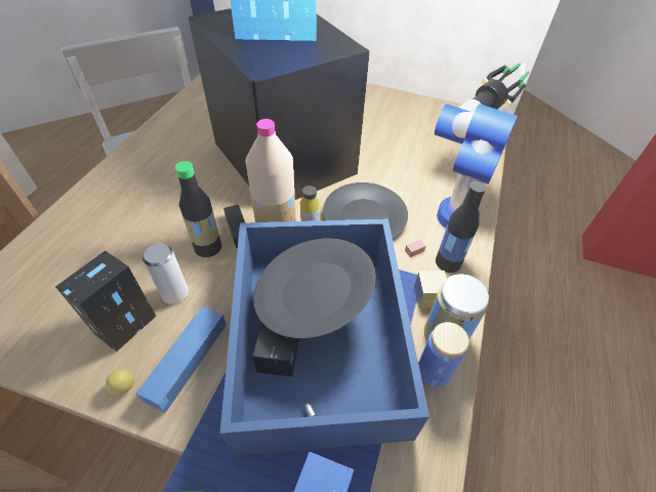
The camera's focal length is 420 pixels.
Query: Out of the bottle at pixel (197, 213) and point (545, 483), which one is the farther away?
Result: point (545, 483)
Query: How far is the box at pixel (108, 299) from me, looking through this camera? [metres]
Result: 0.726 metres
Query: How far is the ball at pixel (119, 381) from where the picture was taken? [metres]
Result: 0.728 metres
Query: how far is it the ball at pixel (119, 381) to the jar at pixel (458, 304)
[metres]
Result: 0.582 metres
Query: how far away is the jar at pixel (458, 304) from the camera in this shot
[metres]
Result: 0.704 metres
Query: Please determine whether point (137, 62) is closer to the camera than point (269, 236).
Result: no
